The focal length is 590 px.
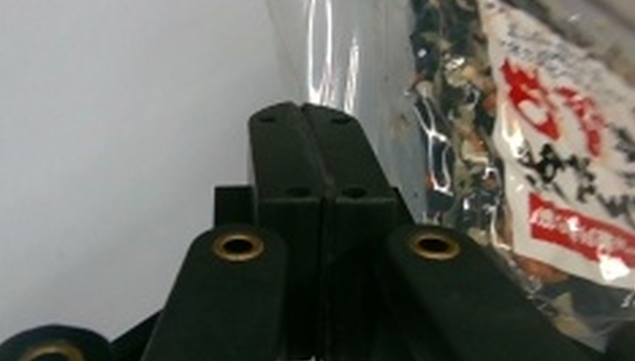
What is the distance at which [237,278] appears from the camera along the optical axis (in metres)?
0.071

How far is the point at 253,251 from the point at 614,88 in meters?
0.189

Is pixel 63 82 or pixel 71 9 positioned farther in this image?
pixel 71 9

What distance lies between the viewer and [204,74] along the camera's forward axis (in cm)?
24.6

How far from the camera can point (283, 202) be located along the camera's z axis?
8.6 cm

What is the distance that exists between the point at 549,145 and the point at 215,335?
0.467 feet

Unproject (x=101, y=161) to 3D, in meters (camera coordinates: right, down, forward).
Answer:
(-0.080, -0.007, 0.212)

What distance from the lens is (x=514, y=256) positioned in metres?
0.147

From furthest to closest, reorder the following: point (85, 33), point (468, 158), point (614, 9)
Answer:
point (614, 9) → point (85, 33) → point (468, 158)

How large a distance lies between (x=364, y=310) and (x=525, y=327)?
0.101 feet

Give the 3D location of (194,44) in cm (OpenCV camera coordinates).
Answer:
(-5.5, -6.0, 25.4)

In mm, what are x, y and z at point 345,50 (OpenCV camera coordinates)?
(8, -37, 169)

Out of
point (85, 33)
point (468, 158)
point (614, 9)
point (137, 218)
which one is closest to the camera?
point (468, 158)

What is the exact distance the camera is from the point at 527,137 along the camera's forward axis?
0.571 feet

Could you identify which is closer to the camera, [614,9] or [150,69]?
[150,69]

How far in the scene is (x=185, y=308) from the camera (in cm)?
6.6

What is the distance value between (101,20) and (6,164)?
3.26 inches

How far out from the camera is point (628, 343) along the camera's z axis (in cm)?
6.5

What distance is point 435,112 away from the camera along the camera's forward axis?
164 millimetres

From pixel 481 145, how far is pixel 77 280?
0.131m

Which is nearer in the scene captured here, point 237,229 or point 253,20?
point 237,229

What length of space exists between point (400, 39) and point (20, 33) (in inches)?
6.41

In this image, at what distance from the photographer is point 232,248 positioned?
0.078 meters
